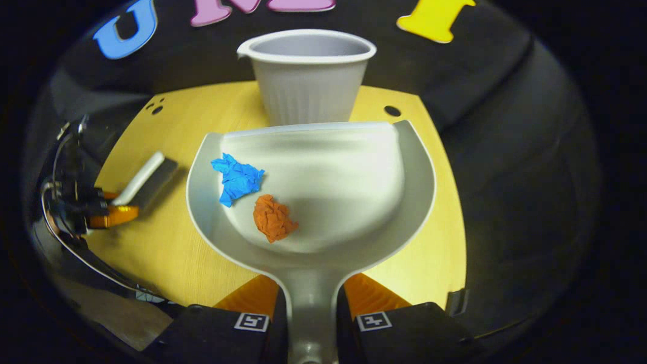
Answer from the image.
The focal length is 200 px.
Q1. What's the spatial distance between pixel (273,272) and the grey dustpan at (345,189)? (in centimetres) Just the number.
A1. 10.1

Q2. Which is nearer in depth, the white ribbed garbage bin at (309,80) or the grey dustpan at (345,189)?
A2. grey dustpan

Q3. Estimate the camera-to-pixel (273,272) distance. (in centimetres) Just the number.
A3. 11.2

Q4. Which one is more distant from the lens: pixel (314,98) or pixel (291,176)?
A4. pixel (314,98)

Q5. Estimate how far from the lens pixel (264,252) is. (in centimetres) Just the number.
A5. 14.5

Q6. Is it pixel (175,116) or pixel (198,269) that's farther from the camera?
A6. pixel (175,116)

